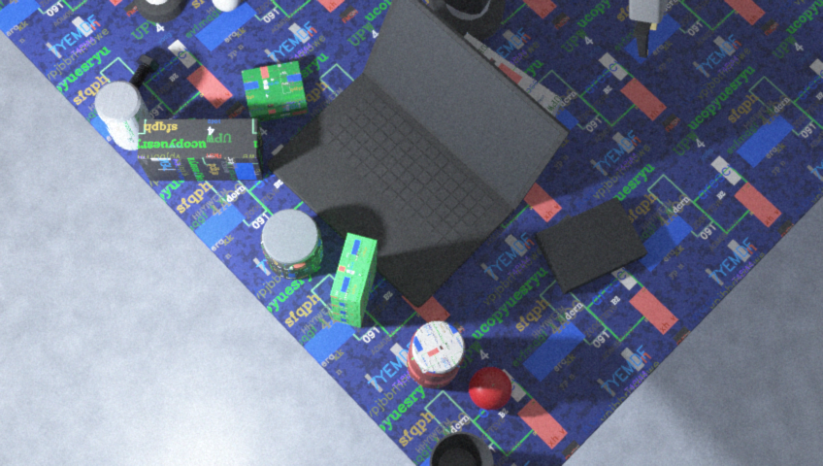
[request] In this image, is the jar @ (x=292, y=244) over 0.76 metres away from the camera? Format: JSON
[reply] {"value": true}
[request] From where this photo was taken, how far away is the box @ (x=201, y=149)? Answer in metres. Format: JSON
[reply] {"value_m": 1.62}
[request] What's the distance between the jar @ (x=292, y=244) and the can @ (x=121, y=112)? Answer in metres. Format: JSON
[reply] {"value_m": 0.31}
